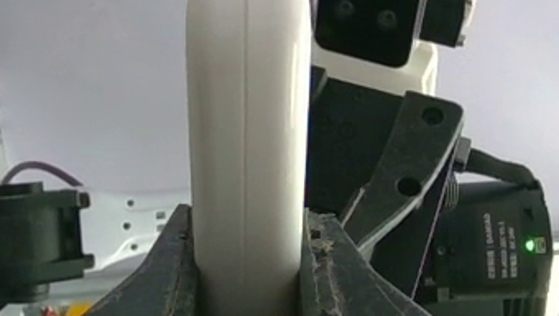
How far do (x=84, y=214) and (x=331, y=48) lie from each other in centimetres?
31.4

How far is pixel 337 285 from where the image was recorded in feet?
0.331

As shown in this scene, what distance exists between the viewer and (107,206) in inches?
21.66

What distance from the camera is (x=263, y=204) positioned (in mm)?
100

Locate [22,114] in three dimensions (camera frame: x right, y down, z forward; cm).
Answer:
(-30.2, -5.1, 82.8)

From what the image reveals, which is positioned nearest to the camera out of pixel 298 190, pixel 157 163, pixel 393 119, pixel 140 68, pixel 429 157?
pixel 298 190

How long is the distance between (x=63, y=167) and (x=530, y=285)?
660 millimetres

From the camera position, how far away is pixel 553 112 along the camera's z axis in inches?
35.49

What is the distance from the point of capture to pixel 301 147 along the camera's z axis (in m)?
0.099

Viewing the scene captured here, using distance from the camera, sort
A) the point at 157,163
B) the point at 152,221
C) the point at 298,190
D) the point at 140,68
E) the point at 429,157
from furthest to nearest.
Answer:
the point at 157,163, the point at 140,68, the point at 152,221, the point at 429,157, the point at 298,190

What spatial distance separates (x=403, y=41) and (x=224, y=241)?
19.9 centimetres

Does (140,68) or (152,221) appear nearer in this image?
(152,221)

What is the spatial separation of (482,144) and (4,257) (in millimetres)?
613

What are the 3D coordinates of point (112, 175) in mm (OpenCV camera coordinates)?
(-205, 21, 873)

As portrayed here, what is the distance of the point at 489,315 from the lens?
32.9cm

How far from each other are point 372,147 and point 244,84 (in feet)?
0.597

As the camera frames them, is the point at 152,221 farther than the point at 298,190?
Yes

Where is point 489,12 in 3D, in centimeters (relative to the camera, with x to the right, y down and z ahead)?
(24.8, -17.3, 83.7)

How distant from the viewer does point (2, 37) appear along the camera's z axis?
786 millimetres

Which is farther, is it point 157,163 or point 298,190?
point 157,163

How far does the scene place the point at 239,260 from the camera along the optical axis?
10.4cm

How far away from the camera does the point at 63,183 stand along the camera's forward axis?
0.874 metres
